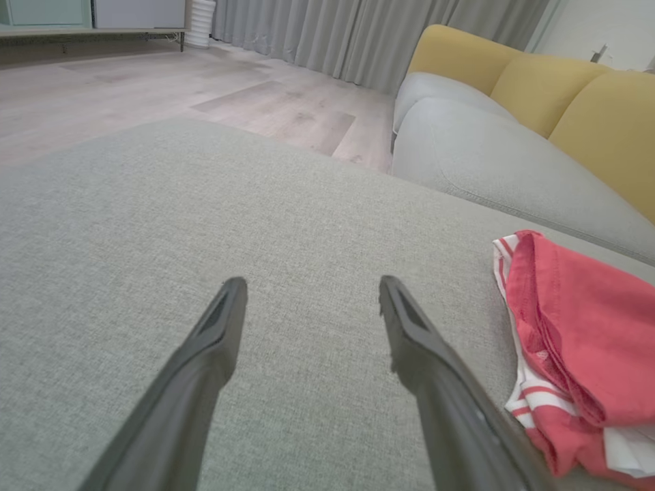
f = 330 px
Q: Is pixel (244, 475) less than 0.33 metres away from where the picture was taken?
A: yep
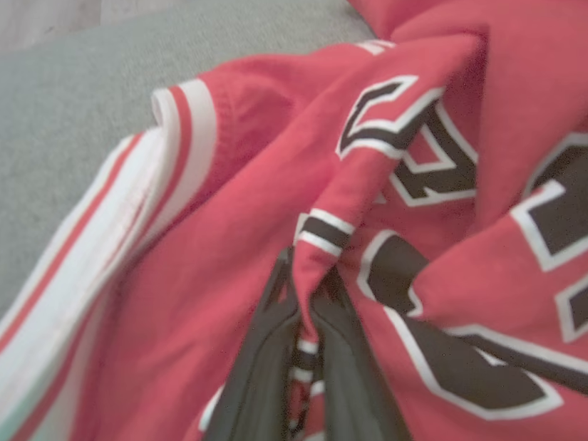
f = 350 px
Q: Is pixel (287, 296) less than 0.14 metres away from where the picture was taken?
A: yep
